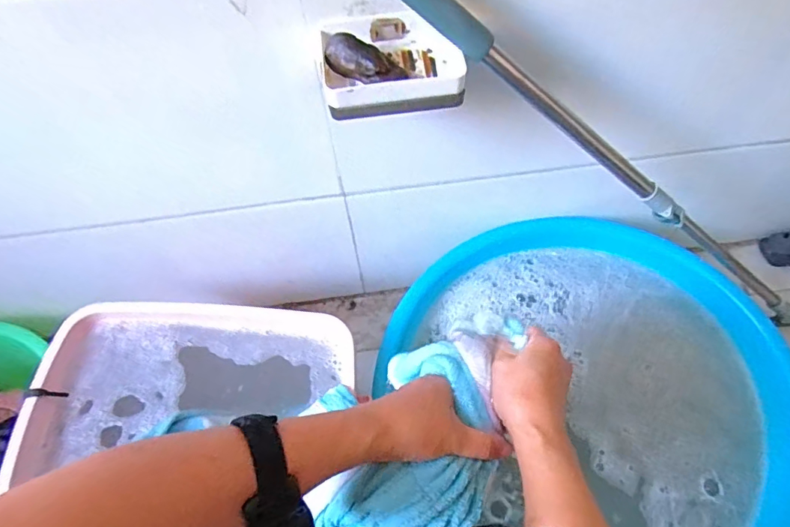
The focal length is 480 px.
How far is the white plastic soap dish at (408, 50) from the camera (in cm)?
46.8
